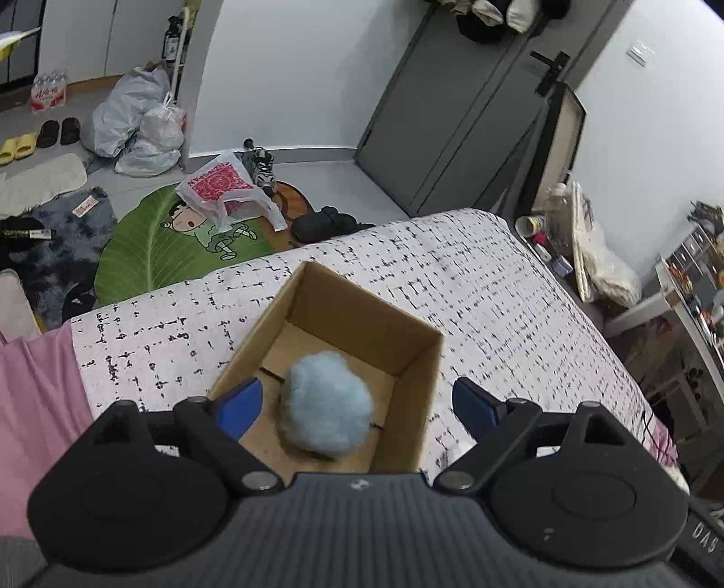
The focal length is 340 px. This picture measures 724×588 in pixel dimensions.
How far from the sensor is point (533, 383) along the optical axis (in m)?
0.45

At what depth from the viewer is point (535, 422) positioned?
8.2cm

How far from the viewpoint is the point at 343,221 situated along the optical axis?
1210mm

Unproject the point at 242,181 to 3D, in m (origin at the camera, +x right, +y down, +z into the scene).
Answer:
(-0.395, -0.407, 1.044)

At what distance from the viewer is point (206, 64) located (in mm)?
836

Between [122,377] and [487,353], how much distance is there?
0.45 metres

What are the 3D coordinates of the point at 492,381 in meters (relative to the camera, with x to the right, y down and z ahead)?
(0.182, 0.110, 0.424)

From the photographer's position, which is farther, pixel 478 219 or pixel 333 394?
pixel 478 219

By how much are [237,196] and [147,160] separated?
16.85 inches

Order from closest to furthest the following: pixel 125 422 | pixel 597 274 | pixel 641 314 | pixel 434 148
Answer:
1. pixel 125 422
2. pixel 641 314
3. pixel 597 274
4. pixel 434 148

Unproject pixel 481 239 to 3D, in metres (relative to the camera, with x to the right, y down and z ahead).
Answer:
(0.257, -0.129, 0.668)

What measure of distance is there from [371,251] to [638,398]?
69.9 cm

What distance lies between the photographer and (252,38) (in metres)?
0.85

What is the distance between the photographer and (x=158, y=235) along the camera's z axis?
0.90 m

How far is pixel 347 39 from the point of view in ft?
3.47

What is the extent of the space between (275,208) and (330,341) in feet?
2.70

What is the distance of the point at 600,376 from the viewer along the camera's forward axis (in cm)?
54.0

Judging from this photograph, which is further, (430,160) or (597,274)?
(430,160)

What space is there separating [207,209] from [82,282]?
0.46 m

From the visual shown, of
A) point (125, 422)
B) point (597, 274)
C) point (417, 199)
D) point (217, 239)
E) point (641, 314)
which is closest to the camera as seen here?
point (125, 422)

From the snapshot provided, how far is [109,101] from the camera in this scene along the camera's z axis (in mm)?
859

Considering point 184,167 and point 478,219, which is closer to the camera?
point 478,219

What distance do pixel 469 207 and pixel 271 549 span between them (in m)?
1.45
